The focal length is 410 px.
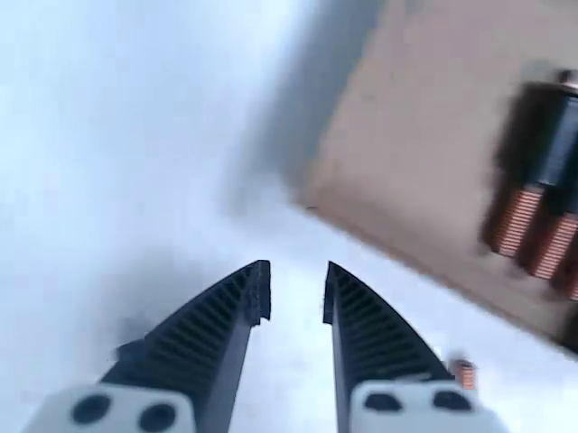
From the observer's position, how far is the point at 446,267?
0.607ft

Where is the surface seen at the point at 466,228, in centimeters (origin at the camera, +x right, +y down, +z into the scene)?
(8.0, 0.8, 18.3)

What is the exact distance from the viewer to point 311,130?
0.186 meters

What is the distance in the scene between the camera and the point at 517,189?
177mm

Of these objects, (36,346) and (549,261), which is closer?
(549,261)

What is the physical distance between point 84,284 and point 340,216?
0.128m

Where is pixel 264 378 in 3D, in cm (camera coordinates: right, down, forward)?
(-1.1, 8.1, 19.7)

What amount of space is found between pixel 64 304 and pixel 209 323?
13.5 cm

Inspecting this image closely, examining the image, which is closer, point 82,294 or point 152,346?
point 152,346

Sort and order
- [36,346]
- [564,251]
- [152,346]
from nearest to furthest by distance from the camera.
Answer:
1. [152,346]
2. [564,251]
3. [36,346]

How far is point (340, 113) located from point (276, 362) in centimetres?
12.0

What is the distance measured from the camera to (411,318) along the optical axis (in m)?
0.189

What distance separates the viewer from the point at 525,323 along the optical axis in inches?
7.25

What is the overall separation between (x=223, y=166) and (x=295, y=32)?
68 millimetres

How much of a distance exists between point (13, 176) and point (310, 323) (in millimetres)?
160

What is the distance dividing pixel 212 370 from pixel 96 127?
149mm

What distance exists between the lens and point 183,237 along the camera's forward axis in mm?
194

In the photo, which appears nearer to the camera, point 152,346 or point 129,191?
point 152,346

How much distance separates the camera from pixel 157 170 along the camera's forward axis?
7.60 inches

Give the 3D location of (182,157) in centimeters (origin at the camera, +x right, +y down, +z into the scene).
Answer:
(-4.8, -2.5, 19.2)

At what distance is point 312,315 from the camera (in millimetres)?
192

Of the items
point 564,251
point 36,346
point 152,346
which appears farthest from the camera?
point 36,346

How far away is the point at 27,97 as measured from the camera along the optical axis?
7.73 inches
